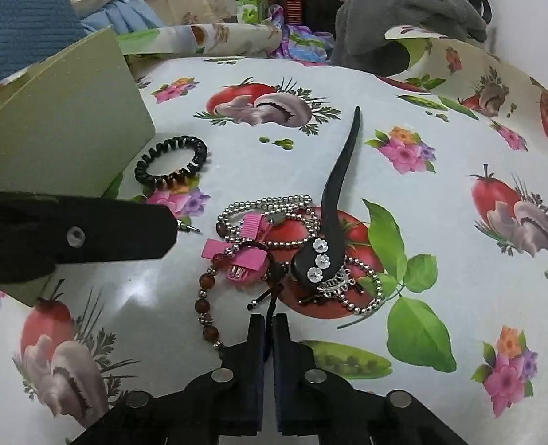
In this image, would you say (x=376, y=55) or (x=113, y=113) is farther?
(x=376, y=55)

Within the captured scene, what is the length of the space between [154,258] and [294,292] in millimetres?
74

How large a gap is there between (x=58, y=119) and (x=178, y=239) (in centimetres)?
11.4

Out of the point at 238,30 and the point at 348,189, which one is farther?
the point at 238,30

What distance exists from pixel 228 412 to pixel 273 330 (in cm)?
4.5

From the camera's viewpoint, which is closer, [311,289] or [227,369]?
[227,369]

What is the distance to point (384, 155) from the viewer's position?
18.9 centimetres

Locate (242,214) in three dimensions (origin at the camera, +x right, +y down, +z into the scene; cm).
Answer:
(-1.9, -0.5, 16.0)

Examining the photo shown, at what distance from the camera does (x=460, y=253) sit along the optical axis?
144 mm

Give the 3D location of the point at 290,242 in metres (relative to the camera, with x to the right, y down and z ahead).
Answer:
(0.009, 0.011, 0.147)

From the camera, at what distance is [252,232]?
13.5 centimetres

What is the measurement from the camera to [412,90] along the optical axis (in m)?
0.243

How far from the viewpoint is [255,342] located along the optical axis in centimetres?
9.3

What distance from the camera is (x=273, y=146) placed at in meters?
0.193

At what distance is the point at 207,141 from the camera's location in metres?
0.200

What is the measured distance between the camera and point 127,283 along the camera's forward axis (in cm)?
13.7

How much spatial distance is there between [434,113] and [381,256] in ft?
0.582

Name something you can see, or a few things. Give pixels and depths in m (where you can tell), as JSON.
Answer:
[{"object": "red-brown bead bracelet", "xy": [205, 302]}, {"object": "silver ball chain", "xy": [268, 204]}, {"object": "black hair stick", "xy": [334, 204], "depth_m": 0.151}, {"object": "pink hair clip", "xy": [247, 253], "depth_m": 0.130}]
